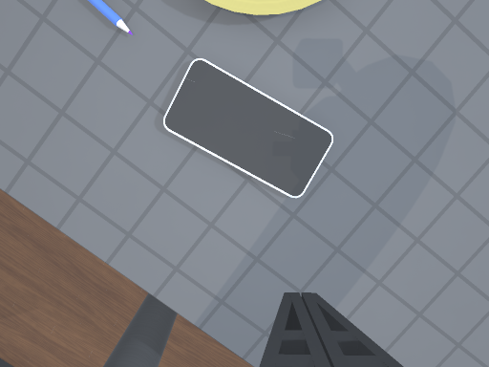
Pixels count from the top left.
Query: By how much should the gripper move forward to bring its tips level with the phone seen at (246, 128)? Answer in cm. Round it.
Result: Roughly 17 cm
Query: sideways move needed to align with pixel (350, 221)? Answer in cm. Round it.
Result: 9 cm to the right
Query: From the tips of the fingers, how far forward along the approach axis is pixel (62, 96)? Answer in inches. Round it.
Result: Roughly 7 in
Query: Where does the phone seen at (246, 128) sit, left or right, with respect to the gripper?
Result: Left
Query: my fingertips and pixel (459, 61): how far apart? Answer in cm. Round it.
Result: Roughly 29 cm
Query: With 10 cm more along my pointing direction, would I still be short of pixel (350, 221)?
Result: Yes
